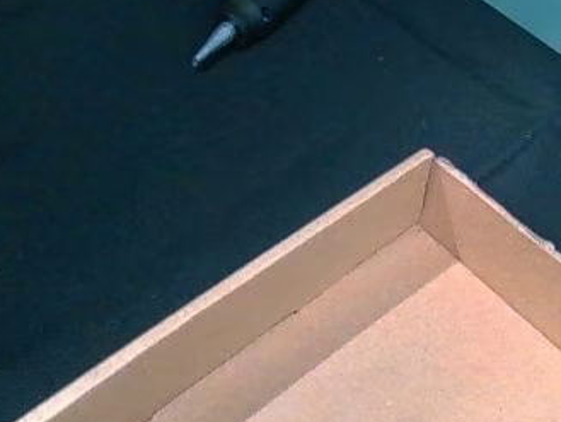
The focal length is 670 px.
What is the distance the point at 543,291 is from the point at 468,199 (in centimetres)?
4.3

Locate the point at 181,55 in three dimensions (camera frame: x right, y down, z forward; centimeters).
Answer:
(-4.7, -7.5, 34.0)

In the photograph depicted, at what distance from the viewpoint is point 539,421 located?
22.4 cm

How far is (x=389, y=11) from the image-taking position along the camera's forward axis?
36.2 centimetres

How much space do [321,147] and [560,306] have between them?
126mm

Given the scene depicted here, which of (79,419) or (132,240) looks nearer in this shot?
(79,419)

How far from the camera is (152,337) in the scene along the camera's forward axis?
203 millimetres

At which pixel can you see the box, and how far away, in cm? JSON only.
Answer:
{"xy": [225, 352], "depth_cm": 23.4}

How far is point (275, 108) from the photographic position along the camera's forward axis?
319mm

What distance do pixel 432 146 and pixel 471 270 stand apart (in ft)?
0.226

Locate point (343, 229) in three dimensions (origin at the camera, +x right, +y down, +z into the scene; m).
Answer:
(0.023, 0.007, 0.237)

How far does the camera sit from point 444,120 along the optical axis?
314 mm

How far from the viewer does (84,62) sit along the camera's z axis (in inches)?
13.25

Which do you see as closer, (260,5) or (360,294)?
(360,294)

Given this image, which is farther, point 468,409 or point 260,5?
point 260,5

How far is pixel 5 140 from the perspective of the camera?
306mm

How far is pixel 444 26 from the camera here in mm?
355

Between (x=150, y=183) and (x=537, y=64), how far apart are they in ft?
0.658
